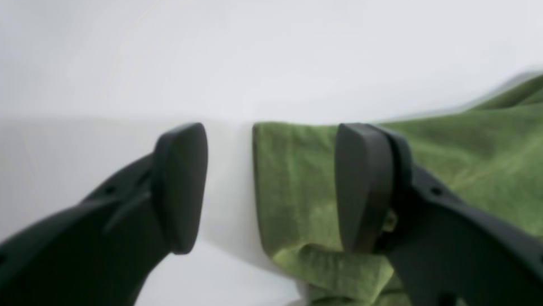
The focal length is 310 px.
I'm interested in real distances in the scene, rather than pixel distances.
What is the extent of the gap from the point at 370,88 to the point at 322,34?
0.110 ft

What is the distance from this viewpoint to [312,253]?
14.6 cm

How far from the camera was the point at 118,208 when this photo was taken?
0.237 ft

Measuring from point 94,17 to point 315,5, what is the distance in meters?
0.100

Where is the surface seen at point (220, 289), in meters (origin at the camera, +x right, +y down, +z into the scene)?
(-0.025, 0.069, 0.153)

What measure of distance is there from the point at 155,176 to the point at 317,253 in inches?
3.68

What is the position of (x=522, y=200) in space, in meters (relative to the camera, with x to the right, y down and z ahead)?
(0.120, 0.023, 0.142)

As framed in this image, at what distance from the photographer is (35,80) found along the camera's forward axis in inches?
5.63

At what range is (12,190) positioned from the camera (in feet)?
0.486

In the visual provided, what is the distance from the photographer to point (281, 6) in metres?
0.140

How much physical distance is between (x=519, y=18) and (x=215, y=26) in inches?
5.68

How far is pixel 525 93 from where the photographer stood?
0.144 metres

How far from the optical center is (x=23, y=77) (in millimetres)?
143

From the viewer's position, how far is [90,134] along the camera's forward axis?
14.5 cm

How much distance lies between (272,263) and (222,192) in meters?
0.044

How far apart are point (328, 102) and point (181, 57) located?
0.071 meters

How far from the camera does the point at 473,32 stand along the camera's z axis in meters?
0.143

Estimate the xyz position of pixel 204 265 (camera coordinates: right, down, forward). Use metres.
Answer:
(-0.033, 0.056, 0.151)
